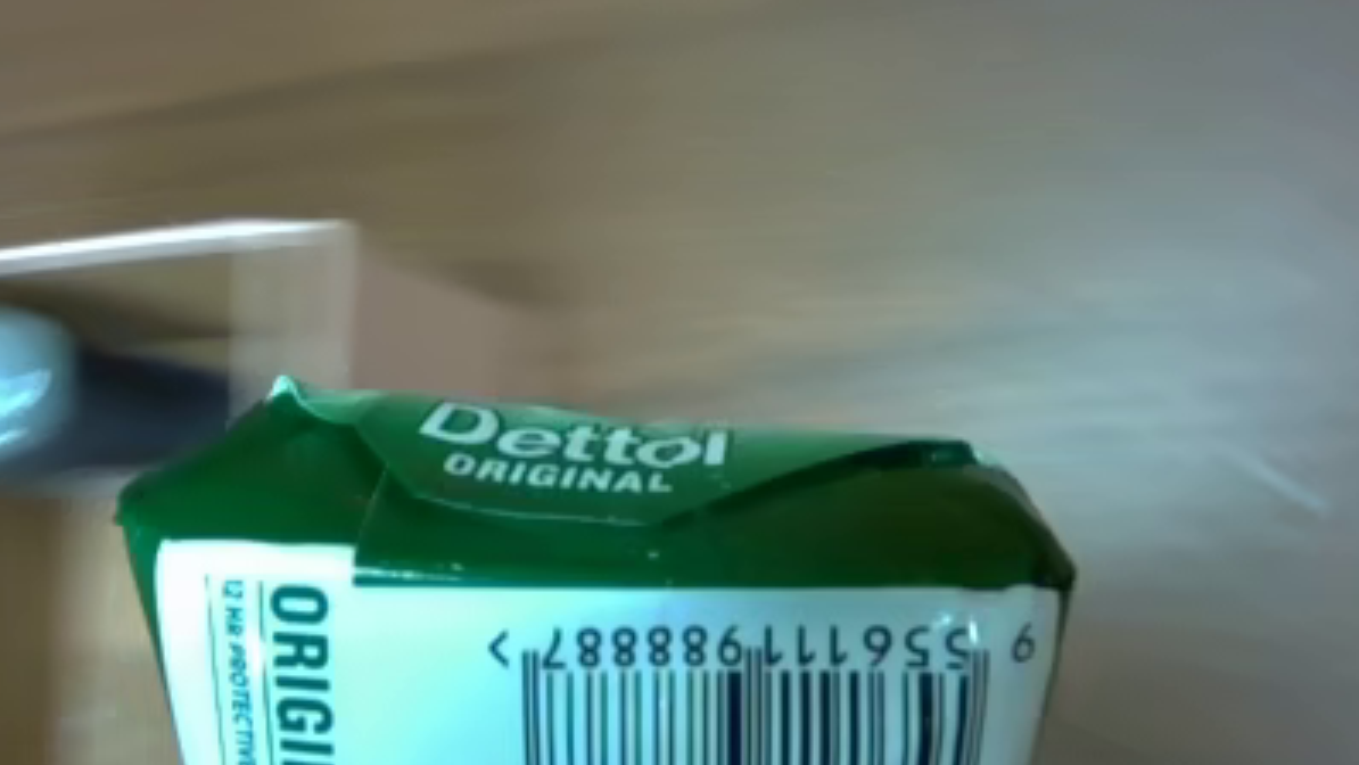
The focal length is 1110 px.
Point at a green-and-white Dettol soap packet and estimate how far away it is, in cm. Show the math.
Pixel: (612, 667)
Edges: (179, 727), (1036, 727)
Size in pixels = 1036 - 179 = 857 px
Real size ≈ 5.0 cm
Distance from the camera = focal length · real size / size in pixels = 1110 · 5.0 / 857 = 6.5 cm
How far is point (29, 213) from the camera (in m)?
0.43
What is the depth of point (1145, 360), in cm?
26.1
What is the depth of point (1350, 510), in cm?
24.2
